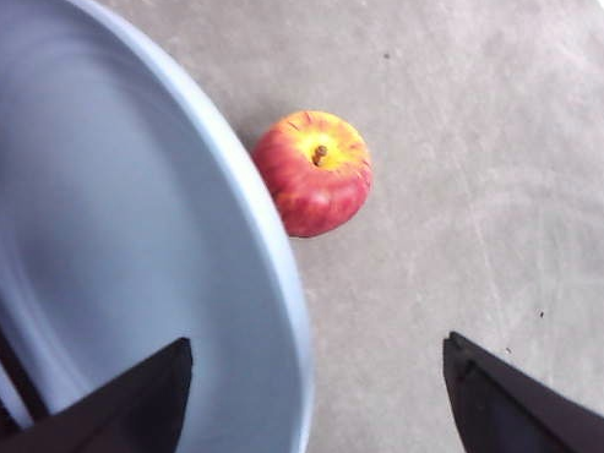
Prompt: So how far away from us is point x=294, y=158 in this picture, in mm? Just the number.
Response: 324

Prompt: what is distance of the apple at x=311, y=172 to the camera
Use mm. Just the number.
Response: 323

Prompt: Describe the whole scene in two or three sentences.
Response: A red and yellow apple, or a model of one, sits on a plain grey surface with its stem facing up. To its left is a large, pale blue-grey round object with a raised rim, like a plate or shallow bowl, only partly in view. Two dark gripper fingers reach in from the bottom of the photo.

Prompt: Work out how far point x=534, y=290 is from the camera's viewpoint. Use mm. Just the number.
Response: 460

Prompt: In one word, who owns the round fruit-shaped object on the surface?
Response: Unknown

